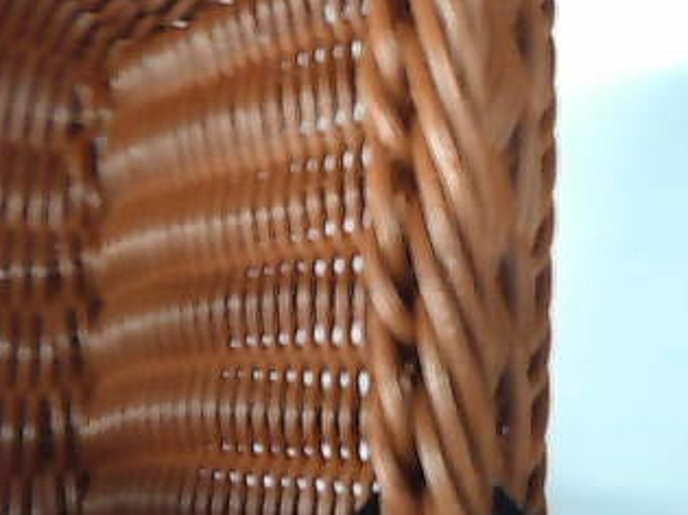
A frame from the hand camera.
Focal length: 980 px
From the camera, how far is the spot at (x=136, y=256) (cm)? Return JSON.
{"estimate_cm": 26.5}
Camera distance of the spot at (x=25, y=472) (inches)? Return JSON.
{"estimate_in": 10.2}
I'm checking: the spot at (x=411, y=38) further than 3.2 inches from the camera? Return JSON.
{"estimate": true}
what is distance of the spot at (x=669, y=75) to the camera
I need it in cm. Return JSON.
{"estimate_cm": 40.0}
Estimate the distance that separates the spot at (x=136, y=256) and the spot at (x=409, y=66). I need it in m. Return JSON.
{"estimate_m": 0.163}
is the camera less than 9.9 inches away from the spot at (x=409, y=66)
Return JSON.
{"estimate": true}
